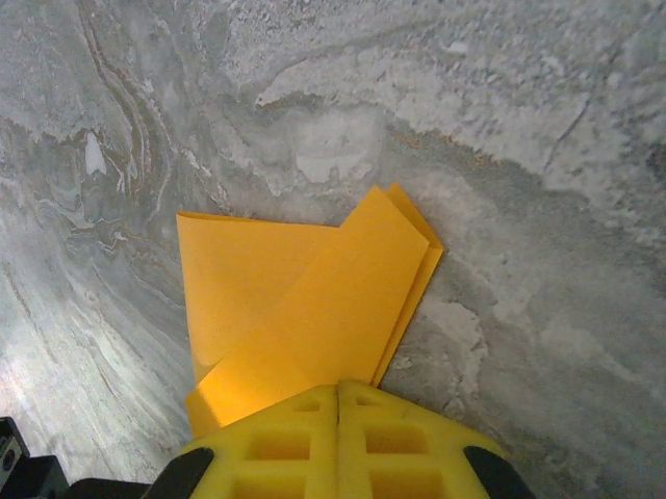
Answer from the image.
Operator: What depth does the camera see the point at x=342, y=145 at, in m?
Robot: 0.085 m.
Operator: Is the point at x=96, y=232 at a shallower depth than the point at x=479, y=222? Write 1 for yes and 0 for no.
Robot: 0
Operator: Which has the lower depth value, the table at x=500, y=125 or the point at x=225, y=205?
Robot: The table at x=500, y=125.
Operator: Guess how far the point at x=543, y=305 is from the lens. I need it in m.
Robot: 0.064 m.
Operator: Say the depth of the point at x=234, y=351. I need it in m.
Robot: 0.116 m.
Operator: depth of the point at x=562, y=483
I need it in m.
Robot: 0.066 m.
